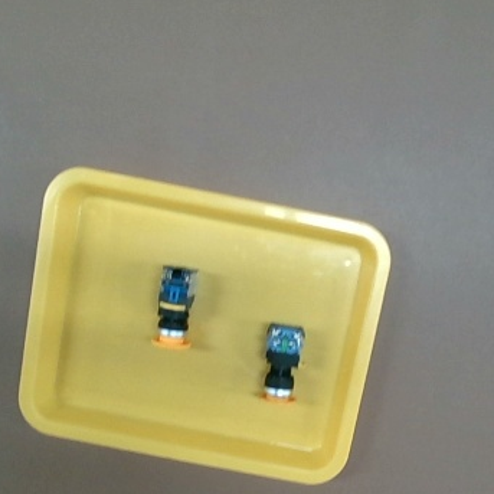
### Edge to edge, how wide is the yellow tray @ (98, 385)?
Approximately 33.1 cm

